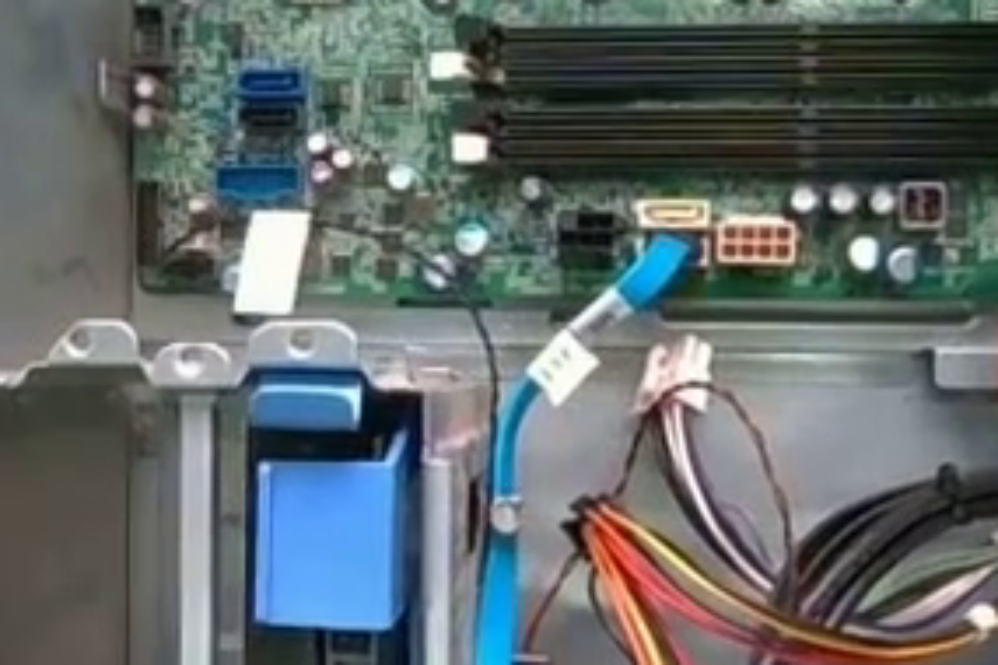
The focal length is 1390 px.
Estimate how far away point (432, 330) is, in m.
0.36
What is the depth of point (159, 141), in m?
0.36
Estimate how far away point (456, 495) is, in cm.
23.0
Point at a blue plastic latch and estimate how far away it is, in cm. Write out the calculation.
Pixel: (337, 533)
Opposite edges: (332, 463), (332, 628)
Span in the image = 628 - 463 = 165 px
True span ≈ 2.6 cm
Distance = focal length · true span / span in the image = 1390 · 2.6 / 165 = 21.9 cm
